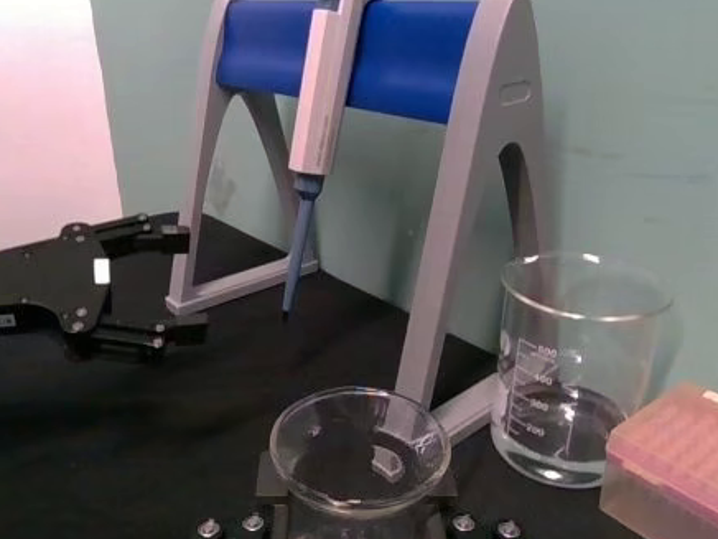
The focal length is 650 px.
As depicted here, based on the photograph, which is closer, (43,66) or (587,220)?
(587,220)

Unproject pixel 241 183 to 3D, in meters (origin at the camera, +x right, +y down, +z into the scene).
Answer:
(-0.142, -0.103, 0.775)

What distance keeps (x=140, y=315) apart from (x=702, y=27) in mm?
482

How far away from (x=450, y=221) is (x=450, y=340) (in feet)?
0.690

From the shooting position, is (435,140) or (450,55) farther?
(435,140)

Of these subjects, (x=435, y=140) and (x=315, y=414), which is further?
(x=435, y=140)

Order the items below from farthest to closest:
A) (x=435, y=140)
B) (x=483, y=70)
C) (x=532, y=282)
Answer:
(x=435, y=140) → (x=532, y=282) → (x=483, y=70)

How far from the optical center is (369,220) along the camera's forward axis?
0.610 metres

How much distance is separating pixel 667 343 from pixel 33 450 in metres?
0.412

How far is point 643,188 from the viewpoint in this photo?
405mm

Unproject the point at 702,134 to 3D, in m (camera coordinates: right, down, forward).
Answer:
(0.192, -0.076, 0.371)

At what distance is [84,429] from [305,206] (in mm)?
212

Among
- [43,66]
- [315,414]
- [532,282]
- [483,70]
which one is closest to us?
[315,414]

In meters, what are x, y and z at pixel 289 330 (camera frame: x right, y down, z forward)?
(-0.061, 0.053, 0.562)

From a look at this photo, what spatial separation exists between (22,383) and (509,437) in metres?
0.355

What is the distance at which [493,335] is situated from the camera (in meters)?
0.531

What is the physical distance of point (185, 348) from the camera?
531 mm

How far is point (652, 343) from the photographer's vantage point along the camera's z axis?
1.187 feet

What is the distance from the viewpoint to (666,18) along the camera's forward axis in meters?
0.368

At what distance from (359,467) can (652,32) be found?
32.6 cm

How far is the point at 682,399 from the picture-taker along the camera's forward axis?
38.3cm

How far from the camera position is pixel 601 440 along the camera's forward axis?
1.229 ft

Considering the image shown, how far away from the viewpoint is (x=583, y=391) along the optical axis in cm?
36.3
